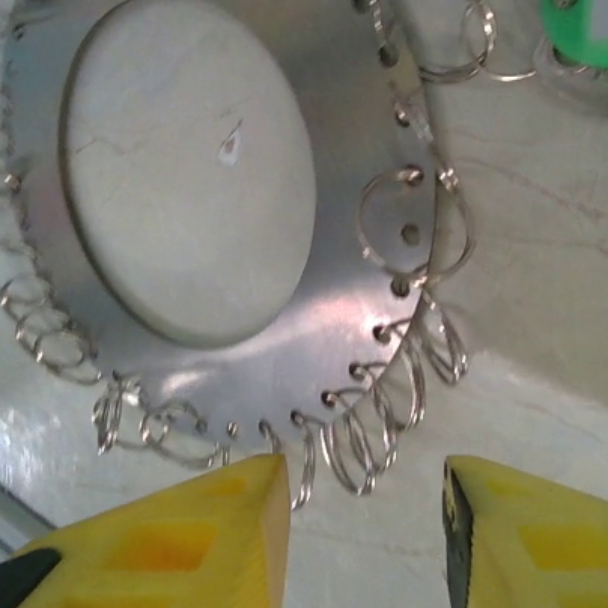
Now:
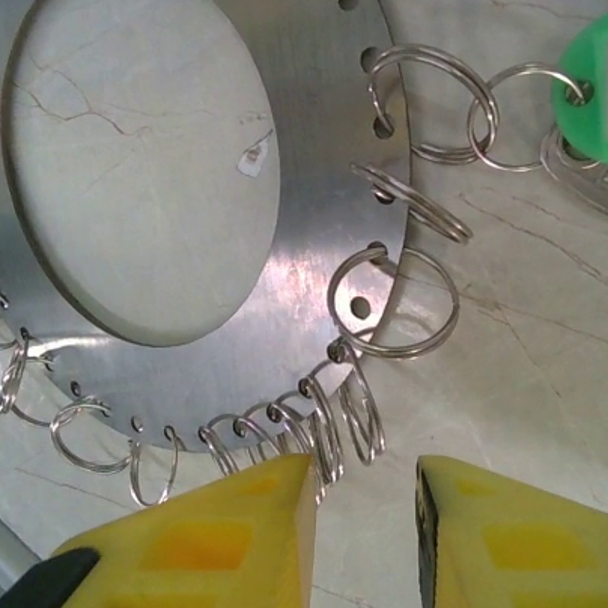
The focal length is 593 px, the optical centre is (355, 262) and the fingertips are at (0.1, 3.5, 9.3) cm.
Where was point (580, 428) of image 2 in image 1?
[544, 329]
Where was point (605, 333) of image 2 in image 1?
[545, 236]
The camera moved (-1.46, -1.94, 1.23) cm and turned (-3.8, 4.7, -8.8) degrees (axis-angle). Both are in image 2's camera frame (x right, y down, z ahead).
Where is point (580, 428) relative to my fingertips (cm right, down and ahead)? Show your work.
Match in image 1: (544, 329)
Lens distortion: small
Corrected for the turn = (544, 329) rotated by (3.8, -4.7, 8.8) degrees = (482, 312)
Parallax in y = 312 - 428 = -116 px
Pixels from centre = 312 - 262 = 50 px
Depth = (focal length * move down - pixels from centre * move ahead) / parallax = (593 * (-1.94) - 50 * 1.23) / (-116) = (-1150.42 - 61.5) / (-116) = -1211.92 / (-116) = 10.4 cm
Right of the camera = (x - centre x) * depth / focal length = (580 - 355) * 10.4 / 593 = 3.9 cm
Down from the camera = (y - centre y) * depth / focal length = (428 - 262) * 10.4 / 593 = 2.9 cm
Offset = (right, down, depth) - fingertips = (3.9, 2.9, 10.4) - (0.1, 3.5, 9.3) = (3.8, -0.6, 1.1) cm
Between the fingers? maybe
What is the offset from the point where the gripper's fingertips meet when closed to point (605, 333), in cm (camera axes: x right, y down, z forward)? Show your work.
Match in image 1: (545, 236)
Lens distortion: small
Corrected for the turn = (545, 236) rotated by (3.8, -4.7, 8.8) degrees = (498, 223)
Parallax in y = 223 - 333 = -110 px
Pixels from centre = 223 - 262 = -39 px
Depth = (focal length * move down - pixels from centre * move ahead) / parallax = (593 * (-1.94) - (-39) * 1.23) / (-110) = (-1150.42 - (-47.97)) / (-110) = -1102.45 / (-110) = 10.0 cm
Right of the camera = (x - centre x) * depth / focal length = (605 - 355) * 10.0 / 593 = 4.2 cm
Down from the camera = (y - centre y) * depth / focal length = (333 - 262) * 10.0 / 593 = 1.2 cm
Offset = (right, down, depth) - fingertips = (4.2, 1.2, 10.0) - (0.1, 3.5, 9.3) = (4.1, -2.3, 0.7) cm
Between the fingers? no
